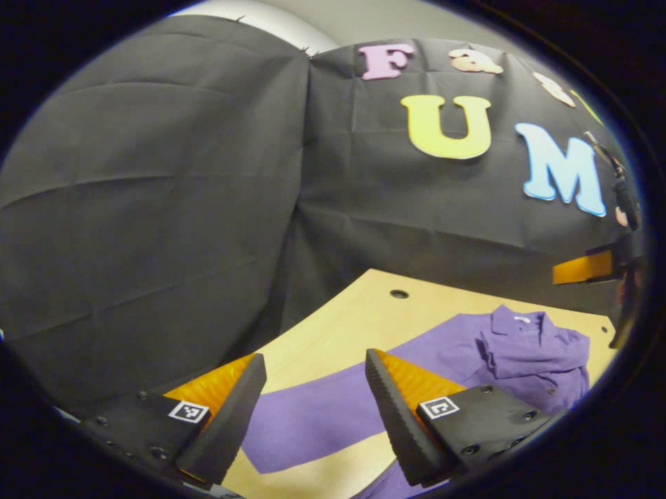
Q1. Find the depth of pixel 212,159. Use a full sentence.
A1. The range from the camera to pixel 212,159 is 68.1 cm.

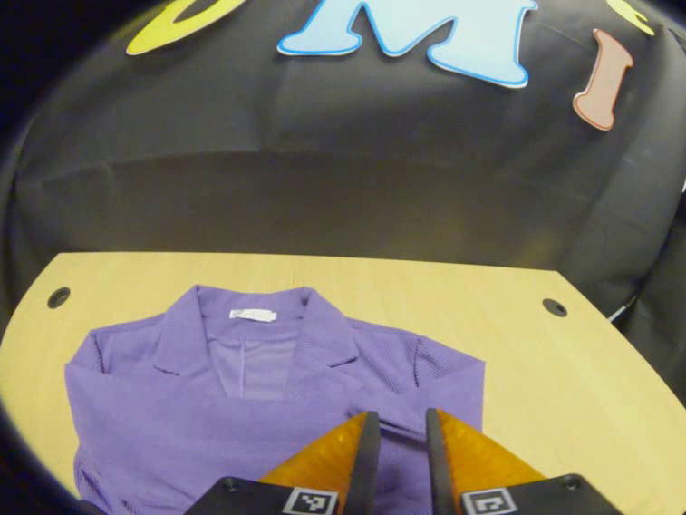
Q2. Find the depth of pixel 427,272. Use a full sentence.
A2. The range from the camera to pixel 427,272 is 48.6 cm.

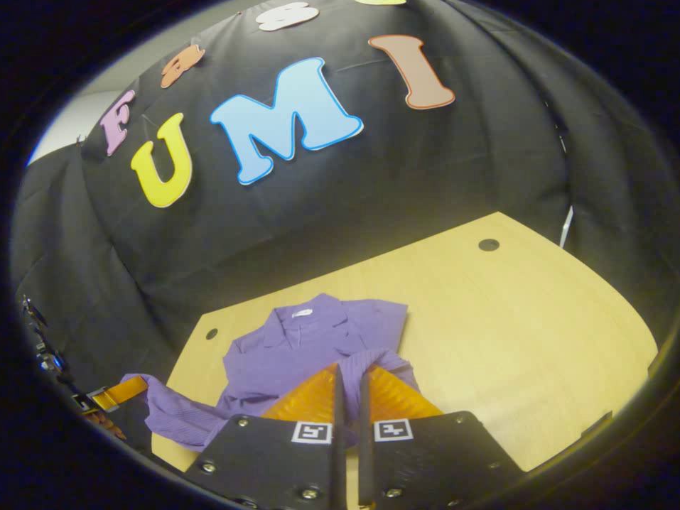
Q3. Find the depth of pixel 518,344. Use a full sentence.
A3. The range from the camera to pixel 518,344 is 24.3 cm.

